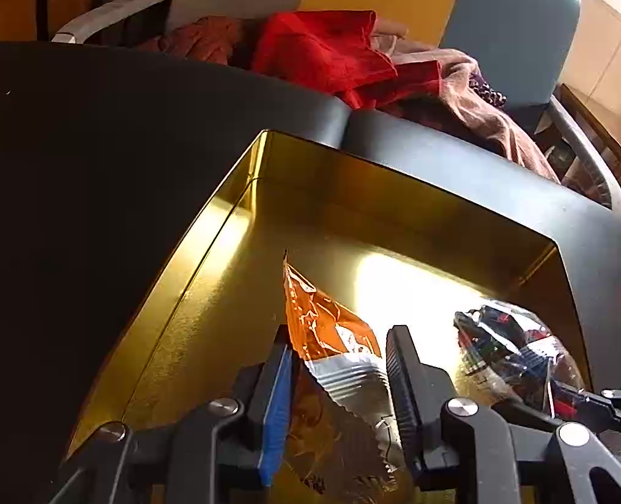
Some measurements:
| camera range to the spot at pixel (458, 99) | 595 mm. |
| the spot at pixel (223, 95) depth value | 424 mm. |
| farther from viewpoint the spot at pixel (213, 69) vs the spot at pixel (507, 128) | The spot at pixel (507, 128). |
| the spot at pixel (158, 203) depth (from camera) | 292 mm. |
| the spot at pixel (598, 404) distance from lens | 127 mm. |
